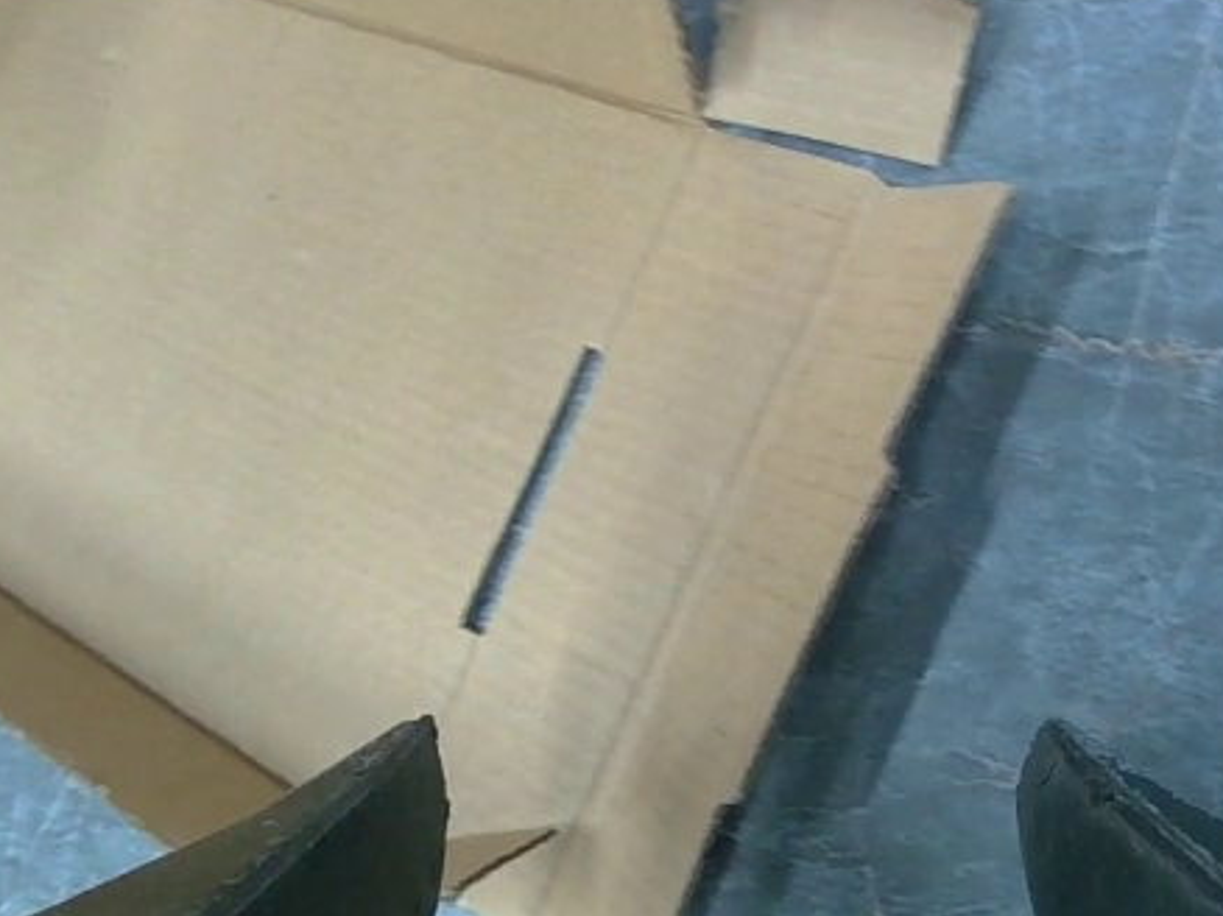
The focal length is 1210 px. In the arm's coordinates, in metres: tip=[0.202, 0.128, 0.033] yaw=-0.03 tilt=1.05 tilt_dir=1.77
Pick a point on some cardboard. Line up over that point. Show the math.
Cardboard: at (249, 333)
Going straight down, the gripper lands at: (805, 747)
Offset right in the picture ~ -0.108 m
Offset up in the picture ~ 0.076 m
Picture right, in the arm's axes = (cos(yaw), sin(yaw)) = (cos(-0.03), sin(-0.03)) = (1.000, -0.030)
Picture up, in the arm's axes = (-sin(yaw), cos(yaw)) = (0.030, 1.000)
Move = offset right * picture right + offset up * picture up = -0.108 * (1.000, -0.030) + 0.076 * (0.030, 1.000) = (-0.106, 0.079) m
Target = tip + move = (0.202, 0.128) + (-0.106, 0.079) = (0.096, 0.207) m
Length of the move = sqrt((-0.106)**2 + 0.079**2) = 0.132 m
Already lined up (within 0.02 m)? 0.132 >= 0.02, so no
